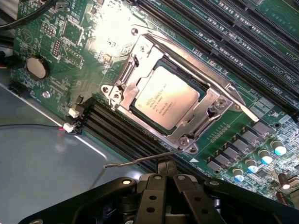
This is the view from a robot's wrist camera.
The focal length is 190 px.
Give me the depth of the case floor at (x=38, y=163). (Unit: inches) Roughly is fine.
That's 6 in.
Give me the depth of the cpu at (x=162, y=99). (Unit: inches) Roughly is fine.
That's 6 in.
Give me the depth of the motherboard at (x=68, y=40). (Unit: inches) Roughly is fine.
That's 6 in.
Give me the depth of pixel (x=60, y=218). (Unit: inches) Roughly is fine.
That's 3 in.
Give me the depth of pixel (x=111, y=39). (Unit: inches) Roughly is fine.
That's 6 in.
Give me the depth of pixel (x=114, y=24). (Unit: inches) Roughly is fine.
That's 6 in.
